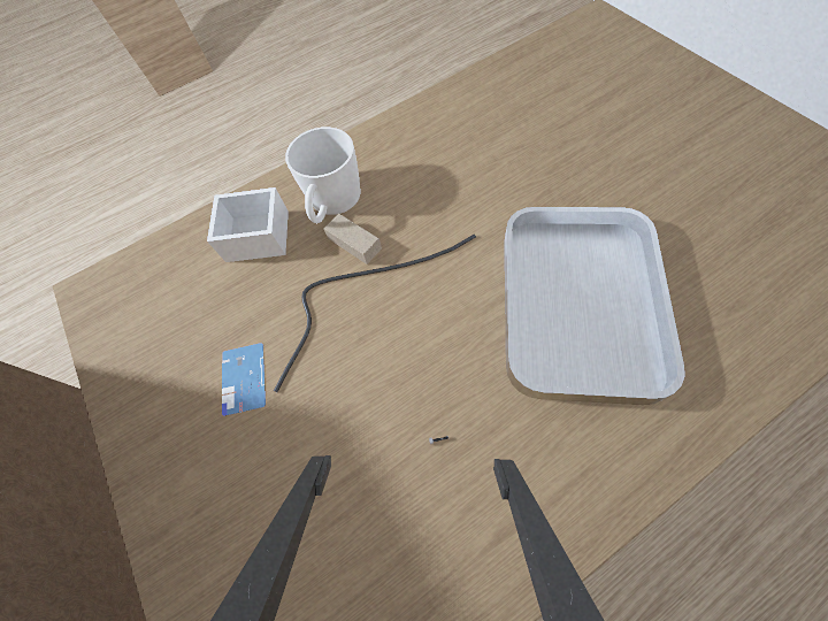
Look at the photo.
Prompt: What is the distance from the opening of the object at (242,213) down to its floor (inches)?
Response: 1.8

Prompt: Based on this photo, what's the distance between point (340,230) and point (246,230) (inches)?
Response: 6.1

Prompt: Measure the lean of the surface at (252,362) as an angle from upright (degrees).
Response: 90

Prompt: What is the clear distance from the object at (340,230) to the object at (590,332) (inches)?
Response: 6.8

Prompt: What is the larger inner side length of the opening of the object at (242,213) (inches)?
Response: 3.0

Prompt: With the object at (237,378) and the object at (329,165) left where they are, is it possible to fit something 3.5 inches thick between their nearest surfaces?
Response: Yes.

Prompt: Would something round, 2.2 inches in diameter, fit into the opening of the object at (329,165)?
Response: Yes.

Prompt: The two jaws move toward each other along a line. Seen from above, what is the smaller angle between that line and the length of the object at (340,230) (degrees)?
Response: 38

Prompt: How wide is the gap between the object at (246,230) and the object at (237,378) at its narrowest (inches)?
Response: 5.3

